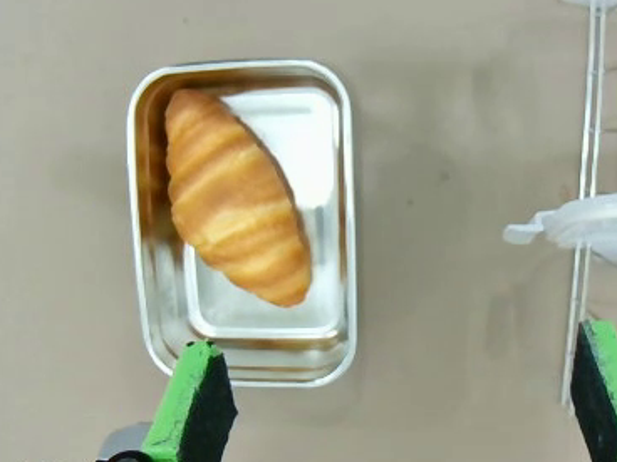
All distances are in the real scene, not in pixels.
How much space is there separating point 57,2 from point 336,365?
0.310m

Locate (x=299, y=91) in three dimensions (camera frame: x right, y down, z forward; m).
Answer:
(-0.007, -0.086, 0.372)

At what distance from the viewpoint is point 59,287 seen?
0.423 metres

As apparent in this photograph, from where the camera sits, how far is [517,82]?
1.163 feet

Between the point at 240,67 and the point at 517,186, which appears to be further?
the point at 517,186

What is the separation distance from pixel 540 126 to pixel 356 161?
0.118 meters

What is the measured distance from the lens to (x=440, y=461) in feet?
1.333

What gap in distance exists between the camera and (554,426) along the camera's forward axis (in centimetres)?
39.1

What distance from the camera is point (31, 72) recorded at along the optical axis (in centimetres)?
39.9

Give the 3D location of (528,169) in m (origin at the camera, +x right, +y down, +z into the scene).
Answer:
(0.137, -0.038, 0.363)

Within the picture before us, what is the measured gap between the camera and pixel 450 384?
395mm

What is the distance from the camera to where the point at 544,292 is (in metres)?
0.375

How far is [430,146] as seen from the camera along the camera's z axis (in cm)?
36.9

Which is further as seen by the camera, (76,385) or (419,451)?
(76,385)

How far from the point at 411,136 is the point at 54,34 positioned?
25.8 centimetres

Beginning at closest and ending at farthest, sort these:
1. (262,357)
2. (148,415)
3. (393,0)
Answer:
(393,0) < (262,357) < (148,415)

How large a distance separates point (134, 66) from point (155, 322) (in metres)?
0.167

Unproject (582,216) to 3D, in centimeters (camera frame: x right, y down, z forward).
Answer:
(11.6, -0.5, 24.2)

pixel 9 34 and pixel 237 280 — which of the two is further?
pixel 9 34

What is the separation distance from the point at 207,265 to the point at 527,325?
214 millimetres

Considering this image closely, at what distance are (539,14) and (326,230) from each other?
0.192m

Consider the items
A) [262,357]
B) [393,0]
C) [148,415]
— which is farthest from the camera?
[148,415]

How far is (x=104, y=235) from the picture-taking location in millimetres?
411
